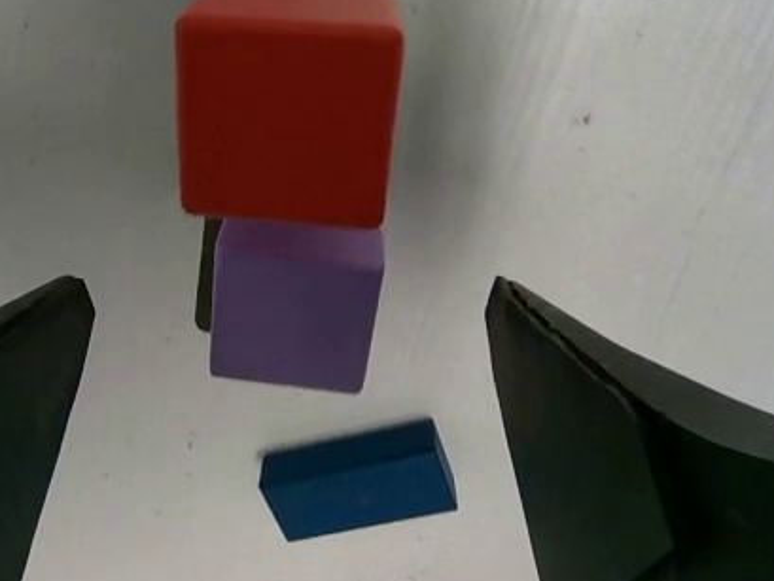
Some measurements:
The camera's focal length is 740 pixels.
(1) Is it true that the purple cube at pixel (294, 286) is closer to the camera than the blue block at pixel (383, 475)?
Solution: Yes.
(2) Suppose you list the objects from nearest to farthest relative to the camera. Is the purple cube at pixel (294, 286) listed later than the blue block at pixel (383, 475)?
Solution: No.
